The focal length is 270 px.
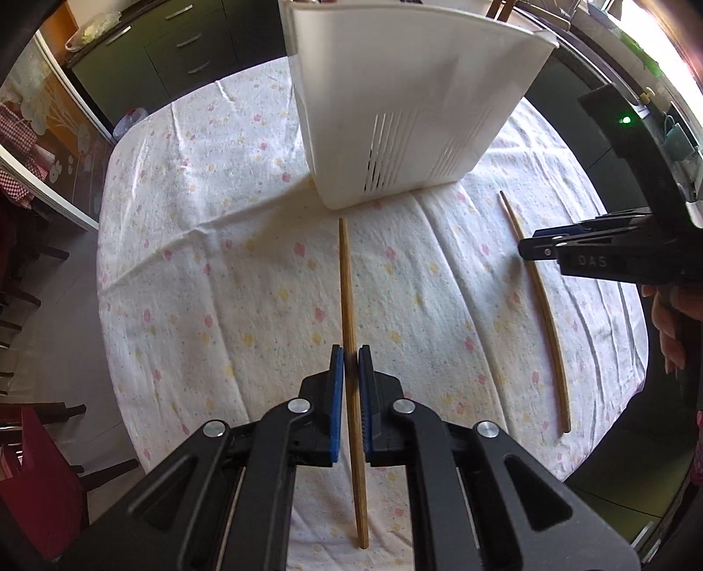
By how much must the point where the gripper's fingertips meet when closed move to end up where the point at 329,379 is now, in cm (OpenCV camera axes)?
(-0.7, -0.2, -3.7)

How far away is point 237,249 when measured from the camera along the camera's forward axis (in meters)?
0.196

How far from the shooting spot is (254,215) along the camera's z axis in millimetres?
203

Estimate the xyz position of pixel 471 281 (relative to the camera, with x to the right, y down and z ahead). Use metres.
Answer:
(0.095, -0.005, 0.195)

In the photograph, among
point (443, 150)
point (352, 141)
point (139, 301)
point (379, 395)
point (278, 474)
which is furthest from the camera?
point (139, 301)

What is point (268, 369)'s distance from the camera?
177mm

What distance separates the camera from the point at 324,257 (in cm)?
19.7

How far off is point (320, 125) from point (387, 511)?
0.840 feet

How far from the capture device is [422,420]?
0.070 metres

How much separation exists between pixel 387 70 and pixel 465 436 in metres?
0.139

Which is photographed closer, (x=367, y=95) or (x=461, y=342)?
(x=367, y=95)

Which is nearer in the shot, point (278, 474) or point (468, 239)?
point (278, 474)

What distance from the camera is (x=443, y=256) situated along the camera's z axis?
0.661 ft

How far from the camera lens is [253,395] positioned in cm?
17.2

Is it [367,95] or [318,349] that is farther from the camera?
[318,349]

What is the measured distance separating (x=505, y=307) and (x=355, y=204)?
147 mm

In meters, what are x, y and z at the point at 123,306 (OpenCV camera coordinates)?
(-0.204, 0.017, 0.181)

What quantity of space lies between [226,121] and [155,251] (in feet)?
0.517

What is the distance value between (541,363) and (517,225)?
0.407ft

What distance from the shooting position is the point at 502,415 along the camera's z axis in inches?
6.79

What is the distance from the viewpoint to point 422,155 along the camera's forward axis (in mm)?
162

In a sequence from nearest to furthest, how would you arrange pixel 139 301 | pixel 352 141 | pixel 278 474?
1. pixel 278 474
2. pixel 352 141
3. pixel 139 301

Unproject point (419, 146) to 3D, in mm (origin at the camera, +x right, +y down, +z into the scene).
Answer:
(45, -89, 150)

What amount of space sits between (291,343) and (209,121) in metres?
0.261

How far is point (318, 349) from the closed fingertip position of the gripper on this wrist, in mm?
56

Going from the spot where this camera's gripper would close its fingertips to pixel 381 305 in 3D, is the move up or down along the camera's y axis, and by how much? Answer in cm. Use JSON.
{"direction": "up", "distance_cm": 2.2}

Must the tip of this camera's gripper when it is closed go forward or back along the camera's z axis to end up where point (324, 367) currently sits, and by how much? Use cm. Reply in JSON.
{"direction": "forward", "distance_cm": 4.8}
